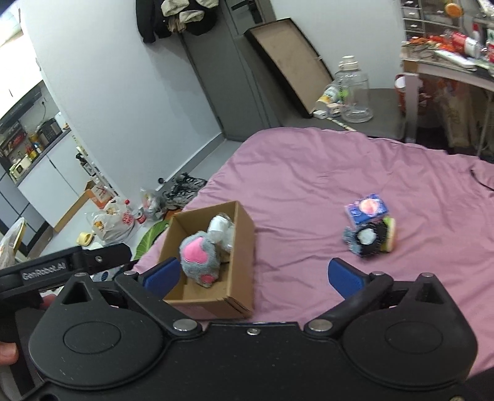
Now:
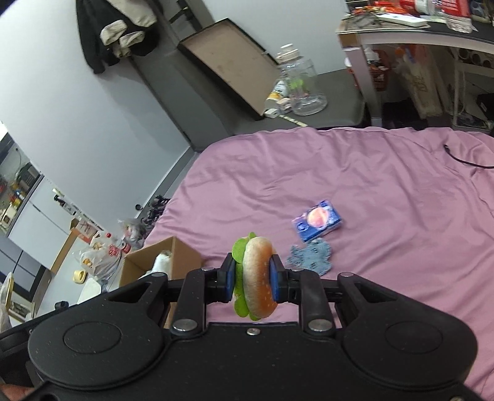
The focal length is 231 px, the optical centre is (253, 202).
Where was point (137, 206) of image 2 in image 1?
[160, 179]
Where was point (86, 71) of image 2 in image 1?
[136, 38]
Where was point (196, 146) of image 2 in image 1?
[227, 134]
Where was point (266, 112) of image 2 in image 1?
[315, 112]
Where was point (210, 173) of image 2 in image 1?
[262, 155]
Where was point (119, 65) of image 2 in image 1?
[168, 39]
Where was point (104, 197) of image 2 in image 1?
[129, 164]
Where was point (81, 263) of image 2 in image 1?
[92, 225]
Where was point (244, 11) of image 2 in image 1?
[307, 15]
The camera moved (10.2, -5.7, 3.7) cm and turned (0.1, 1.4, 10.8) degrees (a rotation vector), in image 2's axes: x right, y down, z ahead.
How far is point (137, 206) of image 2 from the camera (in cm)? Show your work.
Match in image 1: (160, 179)
Lens distortion: too large to triangulate
Estimated depth ≈ 146.7 cm
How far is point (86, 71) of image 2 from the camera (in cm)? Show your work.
Match in image 1: (136, 38)
Lens distortion: too large to triangulate
Estimated depth ≈ 99.9 cm
